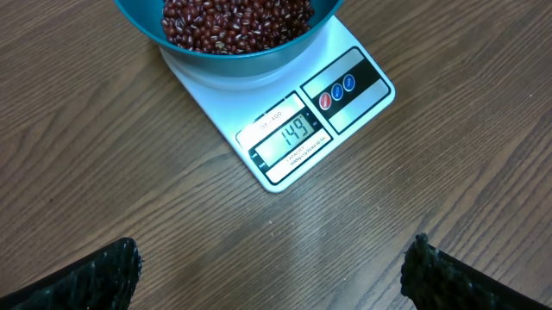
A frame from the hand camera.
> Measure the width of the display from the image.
Roughly 2.1 centimeters.
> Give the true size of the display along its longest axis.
5.1 centimeters end to end.
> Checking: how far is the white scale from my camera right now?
Around 24.7 centimeters.
